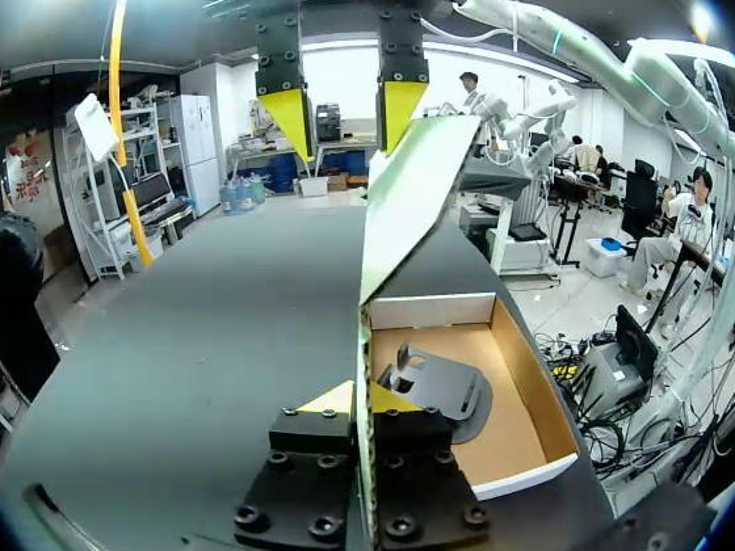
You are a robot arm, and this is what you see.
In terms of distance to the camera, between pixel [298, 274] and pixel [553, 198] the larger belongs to pixel [553, 198].
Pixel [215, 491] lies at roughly 13.7 centimeters from the camera.
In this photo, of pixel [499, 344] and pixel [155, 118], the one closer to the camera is pixel [499, 344].
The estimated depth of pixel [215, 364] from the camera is 25.4 centimeters.
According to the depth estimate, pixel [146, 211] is 135.0 centimeters from the camera.
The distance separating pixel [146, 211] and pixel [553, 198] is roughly 491.6 centimeters.
